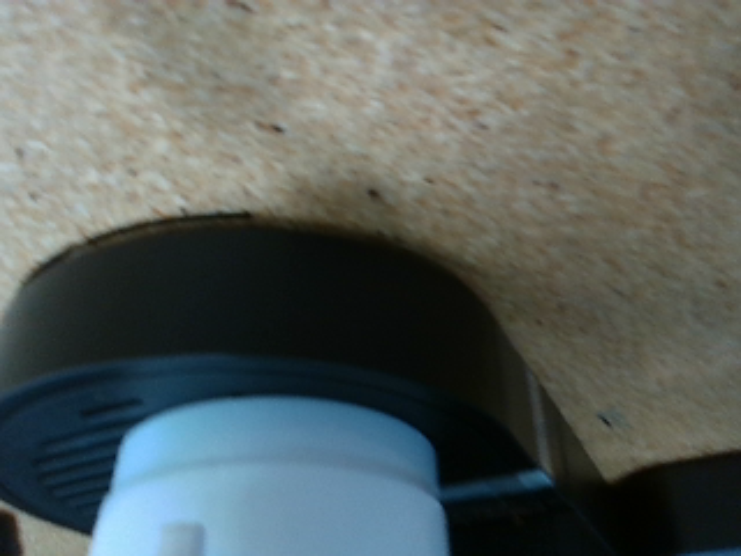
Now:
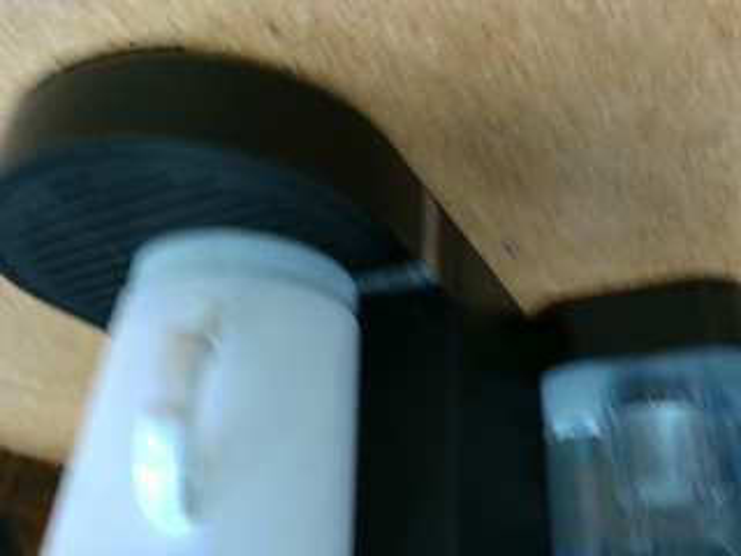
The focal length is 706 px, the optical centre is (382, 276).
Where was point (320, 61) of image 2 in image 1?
[424, 224]
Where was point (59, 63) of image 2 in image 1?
[82, 234]
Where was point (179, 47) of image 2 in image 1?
[246, 213]
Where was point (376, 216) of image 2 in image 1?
[498, 417]
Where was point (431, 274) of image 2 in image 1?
[548, 477]
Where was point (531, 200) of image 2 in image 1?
[646, 366]
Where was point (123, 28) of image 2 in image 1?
[175, 193]
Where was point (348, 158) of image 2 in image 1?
[462, 344]
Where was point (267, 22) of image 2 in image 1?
[366, 182]
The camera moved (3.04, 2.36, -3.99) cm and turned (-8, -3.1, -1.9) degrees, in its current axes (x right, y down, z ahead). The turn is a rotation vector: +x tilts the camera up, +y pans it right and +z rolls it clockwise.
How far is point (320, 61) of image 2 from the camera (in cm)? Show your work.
Same point in image 1: (424, 224)
Lens distortion: small
Corrected for the turn = (424, 224) rotated by (8, 3.1, 1.9) degrees = (467, 125)
Parallax in x = 467 - 320 = 147 px
Pixels from centre = 467 - 382 = 85 px
Depth = (focal length * move right - pixels from centre * move ahead) / parallax = (706 * 3.04 - 85 * (-3.99)) / 147 = (2146.24 - (-339.15)) / 147 = 2485.39 / 147 = 16.9 cm
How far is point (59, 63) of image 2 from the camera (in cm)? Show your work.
Same point in image 1: (82, 234)
Lens distortion: small
Corrected for the turn = (82, 234) rotated by (8, 3.1, 1.9) degrees = (124, 126)
Parallax in x = 124 - 59 = 65 px
Pixels from centre = 124 - 382 = -258 px
Depth = (focal length * move right - pixels from centre * move ahead) / parallax = (706 * 3.04 - (-258) * (-3.99)) / 65 = (2146.24 - 1029.42) / 65 = 1116.82 / 65 = 17.2 cm
